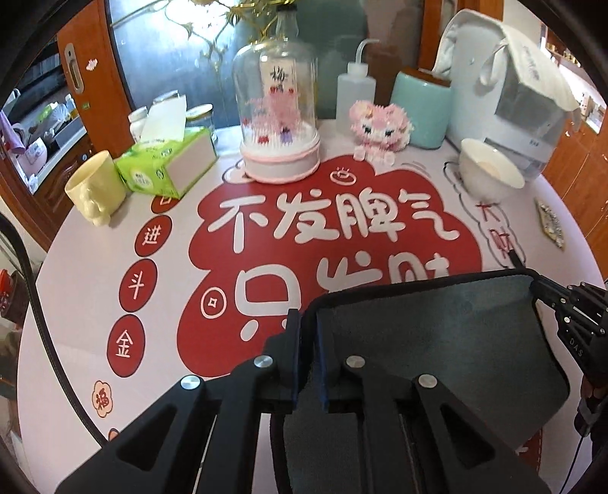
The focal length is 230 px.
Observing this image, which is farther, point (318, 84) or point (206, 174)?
point (318, 84)

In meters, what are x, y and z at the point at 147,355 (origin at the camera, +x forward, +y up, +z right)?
(0.166, -0.089, -0.142)

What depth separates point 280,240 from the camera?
0.233 m

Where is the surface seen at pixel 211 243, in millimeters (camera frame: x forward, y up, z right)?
(234, 15, -96)

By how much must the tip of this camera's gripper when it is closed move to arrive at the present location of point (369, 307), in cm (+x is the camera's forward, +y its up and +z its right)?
(4.1, -0.4, 5.2)

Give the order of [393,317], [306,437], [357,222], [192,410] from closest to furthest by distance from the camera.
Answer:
[192,410], [306,437], [393,317], [357,222]

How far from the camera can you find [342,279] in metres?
0.207

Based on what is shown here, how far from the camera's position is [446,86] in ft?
0.804

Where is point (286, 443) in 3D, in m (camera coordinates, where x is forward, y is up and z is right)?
(0.111, -0.116, -0.010)

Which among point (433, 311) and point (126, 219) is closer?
point (433, 311)

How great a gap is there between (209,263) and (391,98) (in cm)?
39.0

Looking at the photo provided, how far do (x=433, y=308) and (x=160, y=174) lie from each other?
12.91 inches

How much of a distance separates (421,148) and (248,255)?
13.61 inches

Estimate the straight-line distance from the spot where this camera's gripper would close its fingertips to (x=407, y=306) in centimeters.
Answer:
9.3

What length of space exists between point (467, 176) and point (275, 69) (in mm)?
291

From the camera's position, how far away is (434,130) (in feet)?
1.005

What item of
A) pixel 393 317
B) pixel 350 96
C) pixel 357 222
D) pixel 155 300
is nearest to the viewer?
pixel 393 317

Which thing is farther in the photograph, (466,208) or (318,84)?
(318,84)

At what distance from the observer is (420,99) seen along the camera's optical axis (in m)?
0.269

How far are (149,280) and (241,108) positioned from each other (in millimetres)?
225

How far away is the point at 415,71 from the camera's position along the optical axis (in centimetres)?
25.2

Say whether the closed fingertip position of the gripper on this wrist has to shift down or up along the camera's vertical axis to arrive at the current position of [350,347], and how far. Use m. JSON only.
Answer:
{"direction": "down", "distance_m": 0.029}

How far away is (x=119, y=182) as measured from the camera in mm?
267

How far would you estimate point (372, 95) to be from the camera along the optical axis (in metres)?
0.294

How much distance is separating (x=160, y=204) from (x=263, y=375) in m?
0.300

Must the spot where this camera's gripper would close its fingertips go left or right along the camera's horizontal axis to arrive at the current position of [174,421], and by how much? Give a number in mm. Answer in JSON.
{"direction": "left", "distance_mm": 35}

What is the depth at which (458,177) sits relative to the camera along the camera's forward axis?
0.299 metres
